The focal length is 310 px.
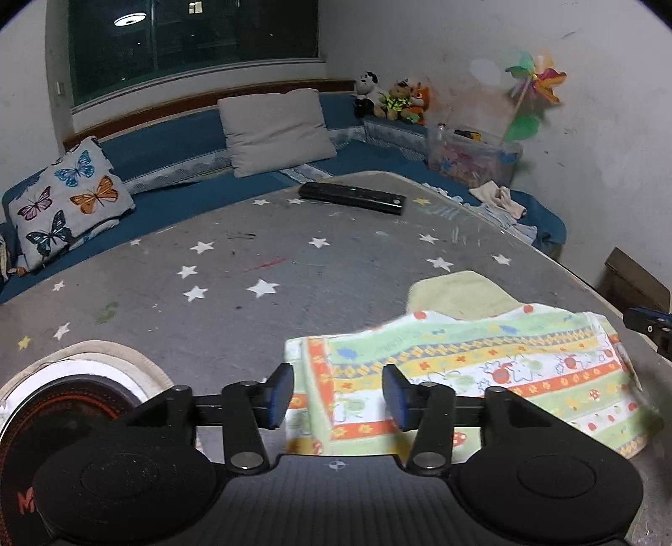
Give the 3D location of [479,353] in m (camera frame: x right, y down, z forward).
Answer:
(0.102, 0.042, 0.209)

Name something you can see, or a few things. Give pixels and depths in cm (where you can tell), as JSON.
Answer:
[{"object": "round heater", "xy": [63, 403]}, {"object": "black remote", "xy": [353, 197], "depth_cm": 43.9}, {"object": "grey star-print table", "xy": [251, 261], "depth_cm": 33.7}, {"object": "pale yellow cloth", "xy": [457, 294], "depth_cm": 26.7}]

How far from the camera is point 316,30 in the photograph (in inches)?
77.42

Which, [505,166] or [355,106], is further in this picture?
[355,106]

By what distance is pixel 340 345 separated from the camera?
21.9 cm

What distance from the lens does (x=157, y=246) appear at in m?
0.367

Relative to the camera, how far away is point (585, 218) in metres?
1.056

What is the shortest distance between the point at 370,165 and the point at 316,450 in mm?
1544

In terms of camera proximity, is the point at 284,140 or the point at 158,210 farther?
the point at 284,140

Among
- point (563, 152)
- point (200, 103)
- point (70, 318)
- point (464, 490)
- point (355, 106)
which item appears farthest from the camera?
point (355, 106)

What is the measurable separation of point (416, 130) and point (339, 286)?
4.986ft

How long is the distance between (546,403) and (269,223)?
37.2cm

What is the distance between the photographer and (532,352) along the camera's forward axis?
0.212m

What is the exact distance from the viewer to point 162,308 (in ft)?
0.915

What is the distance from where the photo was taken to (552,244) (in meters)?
1.015

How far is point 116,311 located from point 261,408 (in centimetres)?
27.6

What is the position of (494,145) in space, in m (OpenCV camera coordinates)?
(0.659, -0.634, 1.100)

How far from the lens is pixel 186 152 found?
1.389 metres
